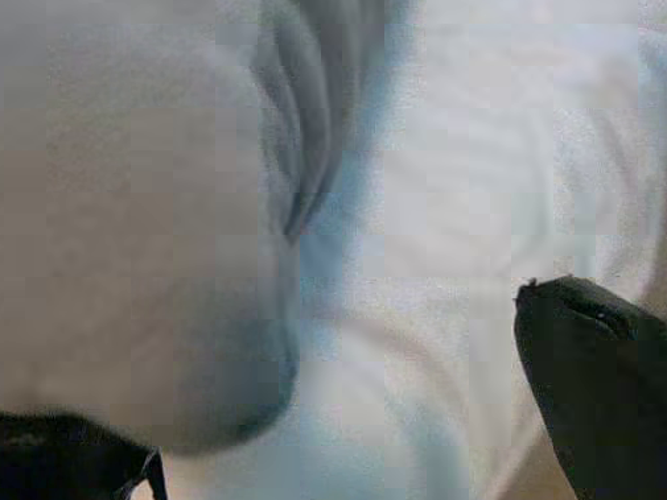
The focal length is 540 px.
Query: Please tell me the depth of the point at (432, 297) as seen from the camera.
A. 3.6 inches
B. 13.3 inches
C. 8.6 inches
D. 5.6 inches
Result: C
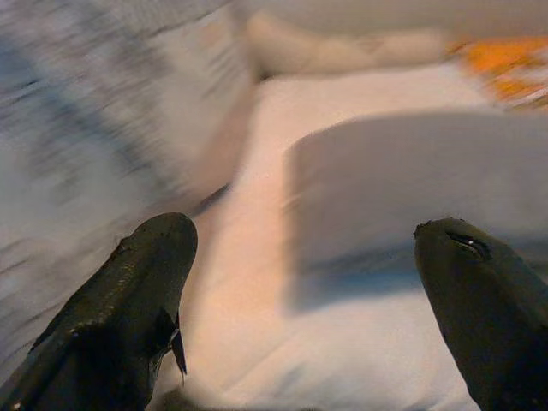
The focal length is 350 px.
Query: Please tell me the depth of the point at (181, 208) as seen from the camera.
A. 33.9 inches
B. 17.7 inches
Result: B
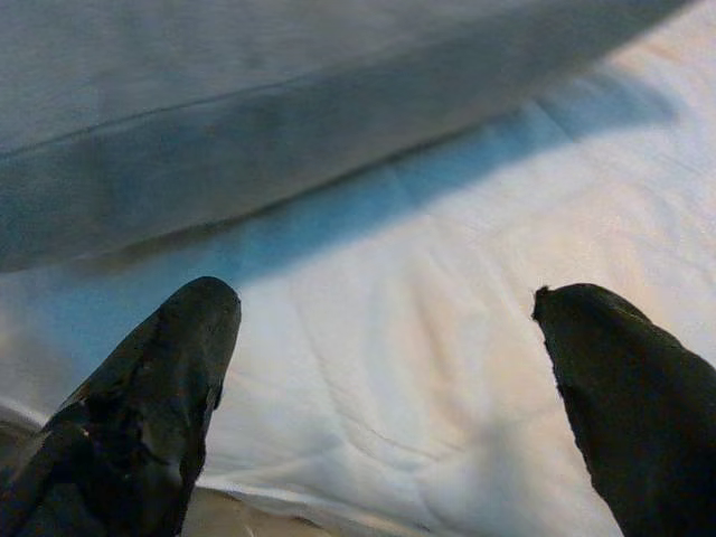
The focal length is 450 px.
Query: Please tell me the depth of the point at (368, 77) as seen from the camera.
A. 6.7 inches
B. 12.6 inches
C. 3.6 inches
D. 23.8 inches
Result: A
